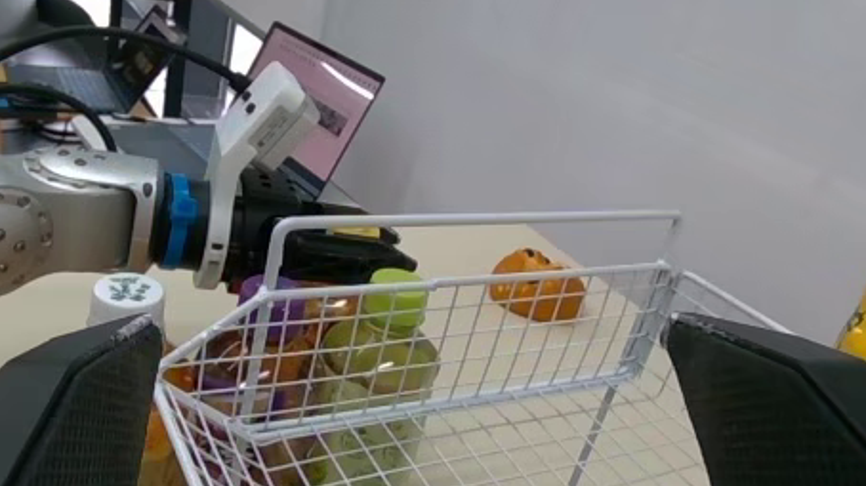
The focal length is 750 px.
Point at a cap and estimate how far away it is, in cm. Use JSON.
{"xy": [119, 294], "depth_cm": 28.2}
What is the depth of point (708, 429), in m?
0.093
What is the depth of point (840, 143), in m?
0.719
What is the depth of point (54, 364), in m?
0.076
